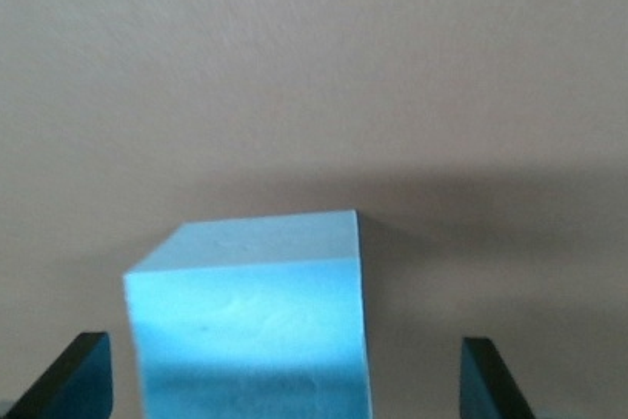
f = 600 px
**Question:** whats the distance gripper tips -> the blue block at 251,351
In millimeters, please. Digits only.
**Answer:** 21

